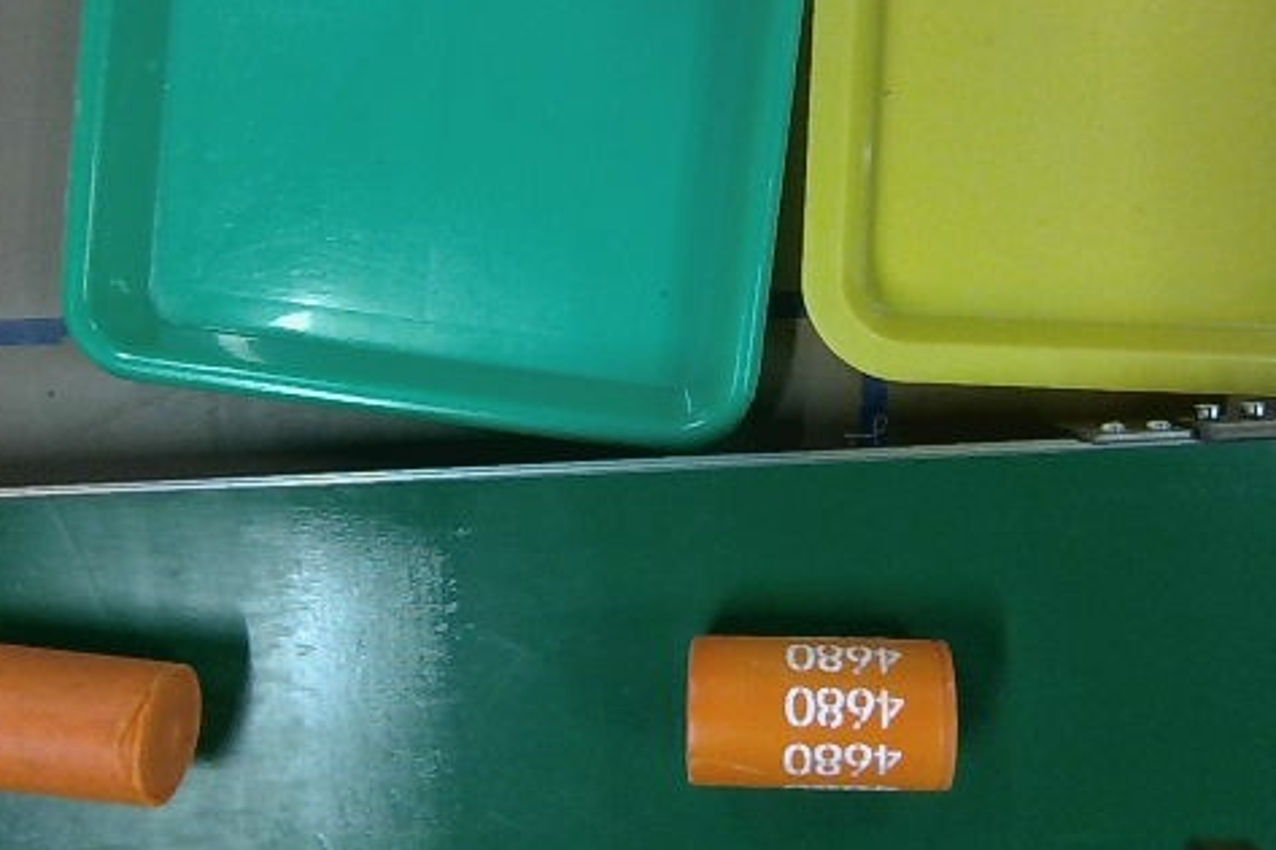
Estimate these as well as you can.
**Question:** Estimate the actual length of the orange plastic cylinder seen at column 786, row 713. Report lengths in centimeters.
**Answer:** 8.2 centimeters

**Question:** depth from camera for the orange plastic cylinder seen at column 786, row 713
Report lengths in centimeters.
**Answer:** 38.3 centimeters

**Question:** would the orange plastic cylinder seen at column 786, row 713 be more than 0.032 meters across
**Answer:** yep

